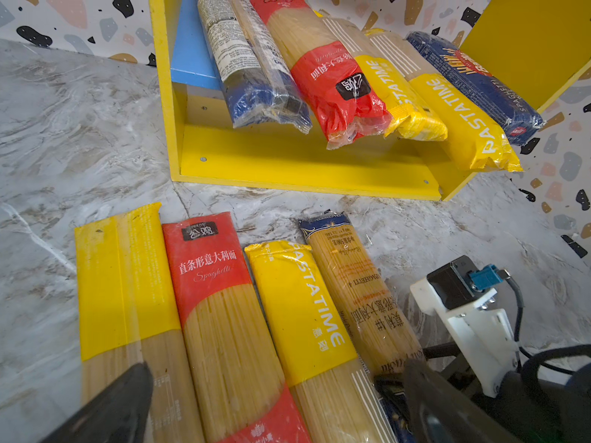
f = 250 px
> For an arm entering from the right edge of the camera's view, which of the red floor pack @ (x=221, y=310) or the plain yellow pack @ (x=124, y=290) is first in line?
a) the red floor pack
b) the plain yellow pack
a
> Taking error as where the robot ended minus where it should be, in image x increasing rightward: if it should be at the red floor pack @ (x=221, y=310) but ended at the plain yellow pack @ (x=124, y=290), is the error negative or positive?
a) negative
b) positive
a
